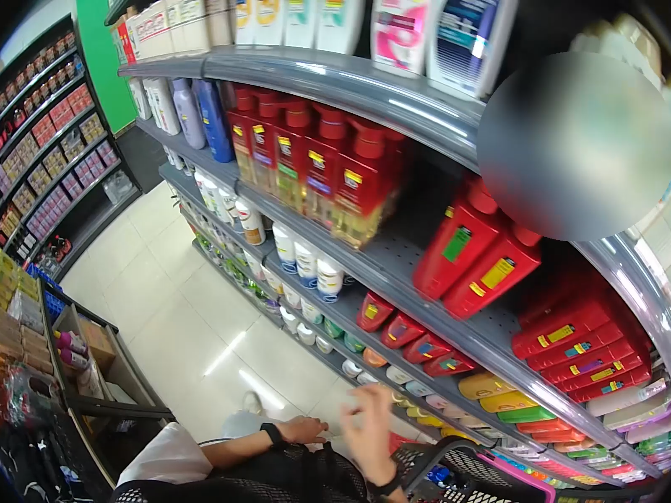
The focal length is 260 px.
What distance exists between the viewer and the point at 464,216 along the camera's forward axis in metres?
0.26

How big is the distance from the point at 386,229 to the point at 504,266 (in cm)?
24.8

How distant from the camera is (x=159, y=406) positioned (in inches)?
39.55

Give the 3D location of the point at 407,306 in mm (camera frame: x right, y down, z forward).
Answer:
(121, 91, 414)

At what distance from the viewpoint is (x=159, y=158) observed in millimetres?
1196

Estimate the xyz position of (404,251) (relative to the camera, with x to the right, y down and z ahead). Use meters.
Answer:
(0.121, 0.000, 0.445)

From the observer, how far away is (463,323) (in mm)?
369

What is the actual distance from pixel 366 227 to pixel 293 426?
0.42 metres

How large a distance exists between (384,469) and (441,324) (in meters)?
0.25

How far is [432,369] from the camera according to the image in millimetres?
612

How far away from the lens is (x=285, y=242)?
0.65m

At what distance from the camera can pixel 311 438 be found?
439 millimetres

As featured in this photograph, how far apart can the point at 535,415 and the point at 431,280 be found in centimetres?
50.9

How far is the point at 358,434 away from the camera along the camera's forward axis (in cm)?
29.0

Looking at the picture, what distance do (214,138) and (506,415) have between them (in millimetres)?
1045

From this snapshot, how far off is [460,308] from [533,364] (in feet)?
0.60

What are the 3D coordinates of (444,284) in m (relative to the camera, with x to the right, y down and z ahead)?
(0.155, 0.046, 0.342)

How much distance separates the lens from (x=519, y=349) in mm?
327
